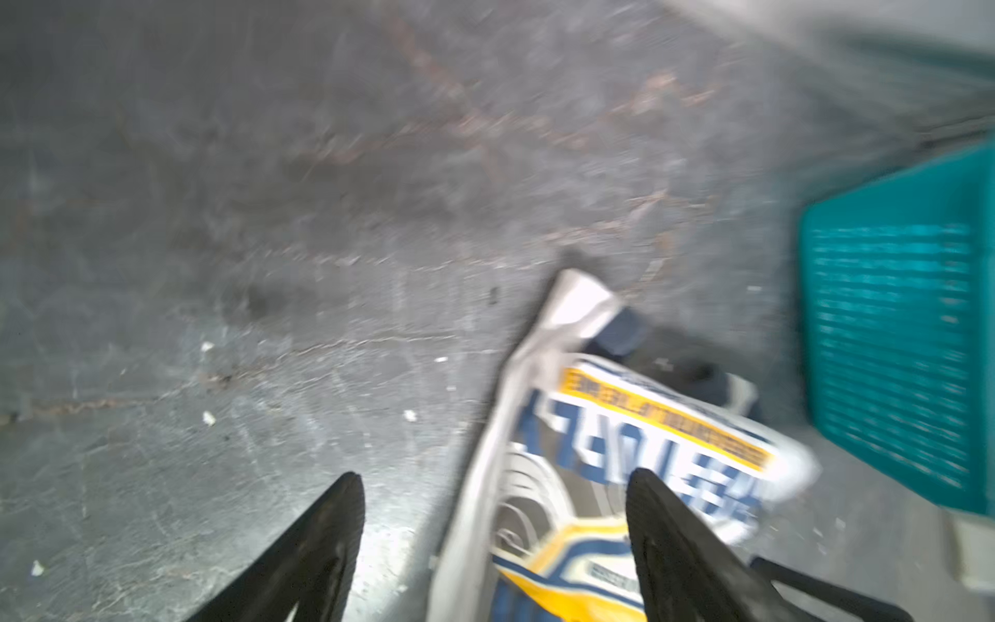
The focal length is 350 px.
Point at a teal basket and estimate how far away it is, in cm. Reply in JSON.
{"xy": [896, 242], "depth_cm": 22.3}
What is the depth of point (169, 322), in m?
0.116
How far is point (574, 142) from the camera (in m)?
0.183
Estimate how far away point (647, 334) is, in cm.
21.4
